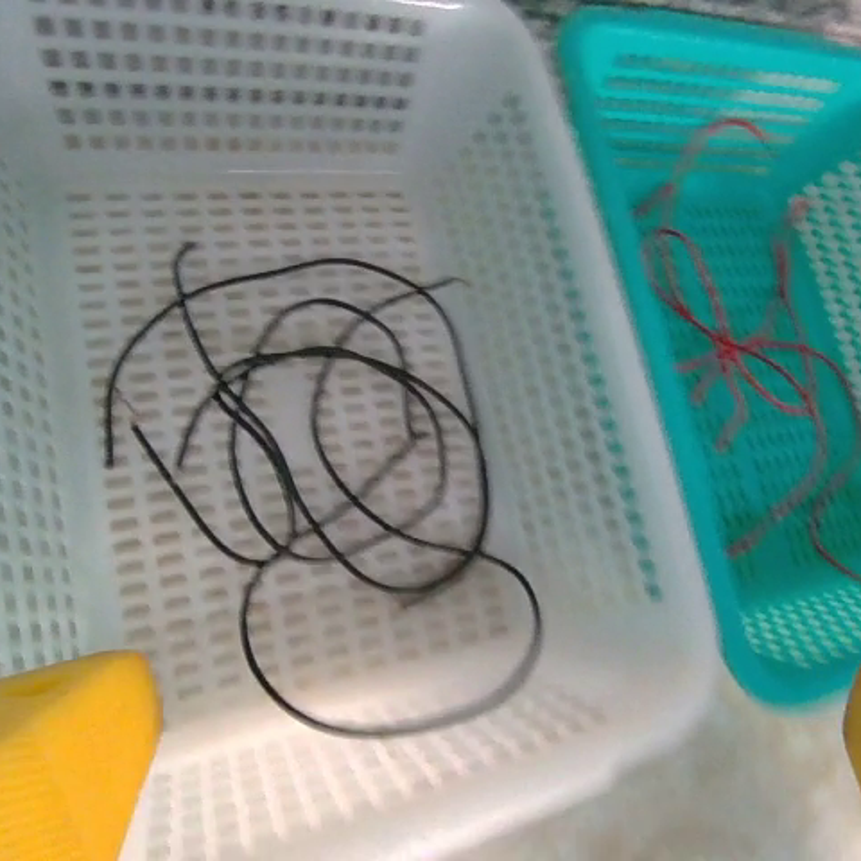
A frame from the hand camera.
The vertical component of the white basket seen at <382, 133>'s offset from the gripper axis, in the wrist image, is 5.2 centimetres up.
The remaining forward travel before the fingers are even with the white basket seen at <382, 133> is 34.2 centimetres.
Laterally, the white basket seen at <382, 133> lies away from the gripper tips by 6.4 centimetres left.
